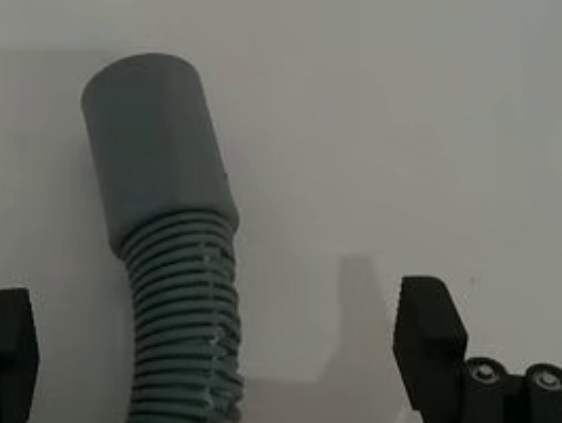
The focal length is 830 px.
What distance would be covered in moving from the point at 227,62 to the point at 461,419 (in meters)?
0.10

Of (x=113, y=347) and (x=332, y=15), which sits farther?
(x=332, y=15)

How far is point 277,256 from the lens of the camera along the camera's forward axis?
178mm

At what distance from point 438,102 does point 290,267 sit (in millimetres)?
56

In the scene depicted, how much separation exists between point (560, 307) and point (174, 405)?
0.09m

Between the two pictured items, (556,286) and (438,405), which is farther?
(556,286)

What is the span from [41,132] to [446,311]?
9.3cm

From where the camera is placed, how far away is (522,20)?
8.50 inches

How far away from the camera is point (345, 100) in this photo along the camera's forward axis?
0.20m

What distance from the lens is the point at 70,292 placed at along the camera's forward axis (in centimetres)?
16.6

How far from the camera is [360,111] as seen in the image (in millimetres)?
196

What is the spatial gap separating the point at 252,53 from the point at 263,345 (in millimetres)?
70

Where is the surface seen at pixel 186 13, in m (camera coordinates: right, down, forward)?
(-0.023, -0.047, 0.198)

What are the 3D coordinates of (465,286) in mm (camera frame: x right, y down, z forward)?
(39, 16, 183)

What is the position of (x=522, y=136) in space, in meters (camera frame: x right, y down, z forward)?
(0.056, -0.018, 0.202)

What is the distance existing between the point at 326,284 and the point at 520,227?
0.05 meters

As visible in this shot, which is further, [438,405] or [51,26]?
[51,26]

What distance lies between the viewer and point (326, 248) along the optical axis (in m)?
0.18

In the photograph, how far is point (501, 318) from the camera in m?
0.18

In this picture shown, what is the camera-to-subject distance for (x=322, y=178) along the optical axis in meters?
0.19

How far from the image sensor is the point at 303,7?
0.672 ft
